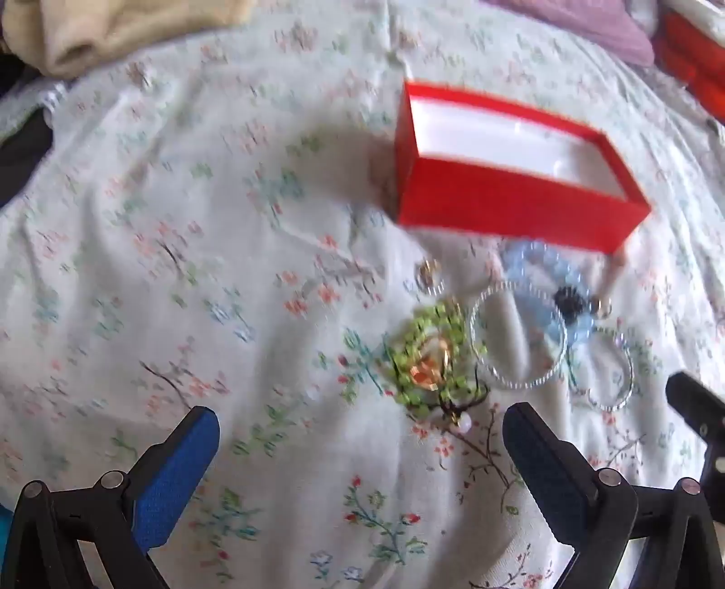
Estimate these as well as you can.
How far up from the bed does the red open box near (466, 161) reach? About 5.1 cm
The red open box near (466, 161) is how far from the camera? About 15.5 cm
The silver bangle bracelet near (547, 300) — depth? About 19.1 cm
